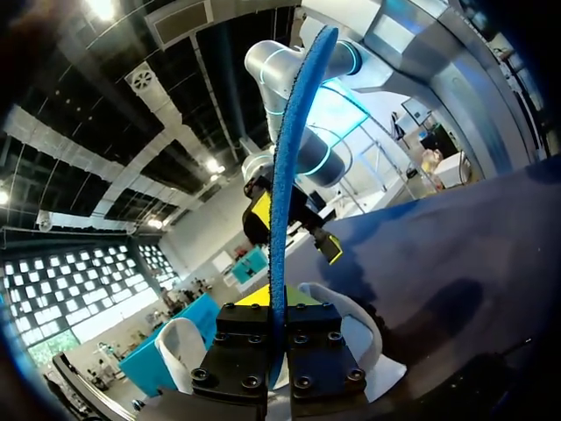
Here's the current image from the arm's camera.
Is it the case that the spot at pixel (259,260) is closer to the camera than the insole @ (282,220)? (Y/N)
N

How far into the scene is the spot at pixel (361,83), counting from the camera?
44.7 cm

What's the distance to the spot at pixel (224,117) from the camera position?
562.4 cm

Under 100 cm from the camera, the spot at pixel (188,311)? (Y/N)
Y

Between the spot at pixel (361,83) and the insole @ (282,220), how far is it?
62.7 cm

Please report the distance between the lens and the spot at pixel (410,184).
248.3 cm

